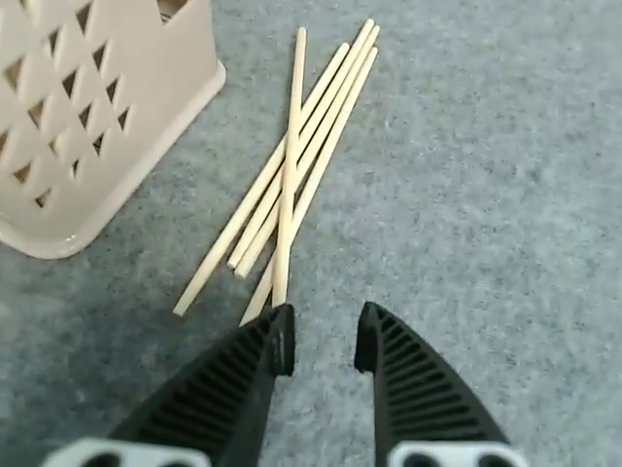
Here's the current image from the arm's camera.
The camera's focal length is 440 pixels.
Estimate the true distance between the beige slotted basket at pixel (x=87, y=126) and the spot at pixel (x=359, y=438).
The distance is about 6.1 inches.
How far back from the lens is the beige slotted basket at pixel (x=87, y=126)?
Around 6.5 inches.
I want to know how far the spot at pixel (x=142, y=157) is from the camera.
Approximately 8.1 inches.
